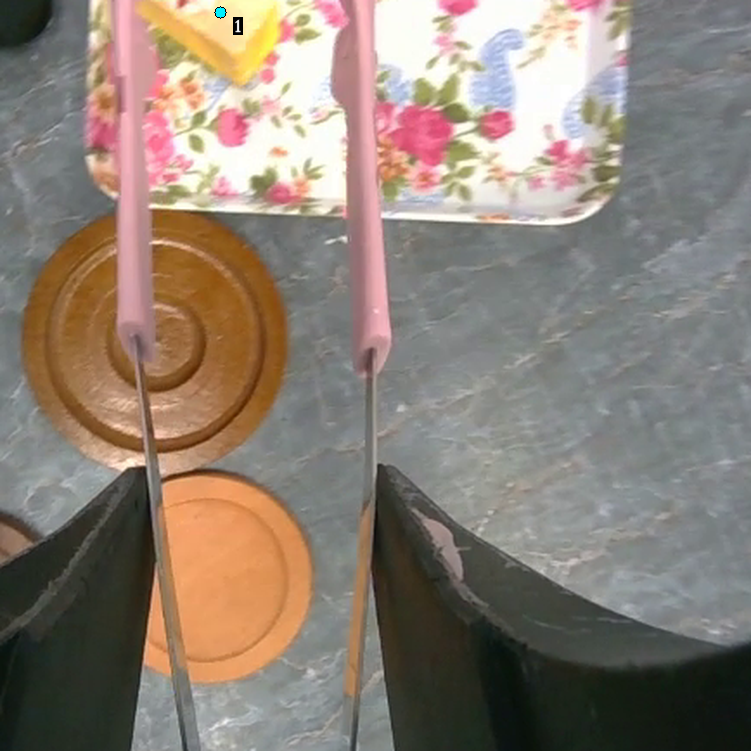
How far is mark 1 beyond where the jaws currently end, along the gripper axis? 202 mm or so.
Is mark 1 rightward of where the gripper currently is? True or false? False.
